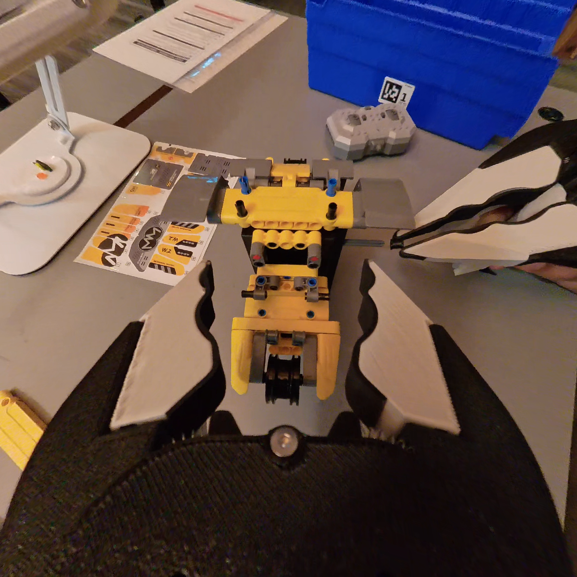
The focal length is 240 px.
depth to point (443, 129) ... 32.4 cm
point (13, 158) depth ... 30.3 cm
range to point (575, 324) ... 23.3 cm
camera-to-point (20, 363) distance ... 21.5 cm
range offset point (385, 148) behind point (243, 201) ... 16.8 cm
point (65, 94) observed depth ... 36.4 cm
estimated 3D distance, point (243, 201) to point (385, 148) ... 25.7 cm
